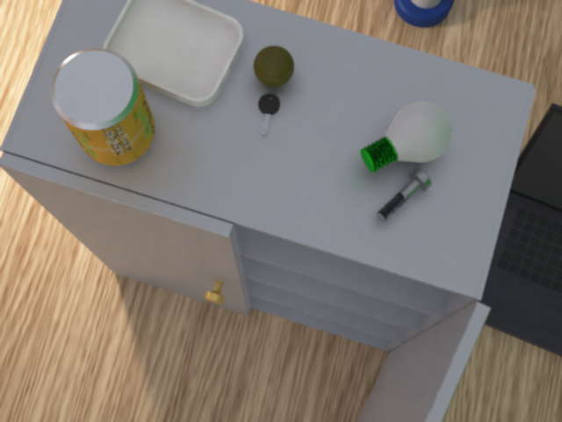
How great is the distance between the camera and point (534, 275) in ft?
4.572

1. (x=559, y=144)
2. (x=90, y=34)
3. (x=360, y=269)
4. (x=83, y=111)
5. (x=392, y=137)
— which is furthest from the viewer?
(x=559, y=144)

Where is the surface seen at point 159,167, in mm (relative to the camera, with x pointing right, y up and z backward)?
(-117, 42, -804)

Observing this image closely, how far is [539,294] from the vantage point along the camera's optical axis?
1.387 metres

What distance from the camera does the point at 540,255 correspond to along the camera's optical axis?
4.600 feet

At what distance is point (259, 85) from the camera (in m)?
0.825

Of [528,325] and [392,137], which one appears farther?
[528,325]

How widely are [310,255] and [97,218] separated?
0.239 m

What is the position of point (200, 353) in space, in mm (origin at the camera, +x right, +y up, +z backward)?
(-131, -233, -1370)

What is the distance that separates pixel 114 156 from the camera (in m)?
0.770

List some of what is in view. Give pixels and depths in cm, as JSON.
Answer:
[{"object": "tray", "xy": [177, 47], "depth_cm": 83.1}, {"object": "bolt", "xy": [406, 192], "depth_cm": 78.2}]

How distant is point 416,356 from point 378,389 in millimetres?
265

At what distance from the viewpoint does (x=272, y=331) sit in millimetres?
1380

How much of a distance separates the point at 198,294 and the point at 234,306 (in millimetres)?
60

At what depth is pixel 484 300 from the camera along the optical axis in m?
1.384

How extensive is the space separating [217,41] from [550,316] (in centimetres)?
81.8

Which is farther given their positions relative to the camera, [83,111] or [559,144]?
[559,144]

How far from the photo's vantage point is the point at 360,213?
2.608 feet
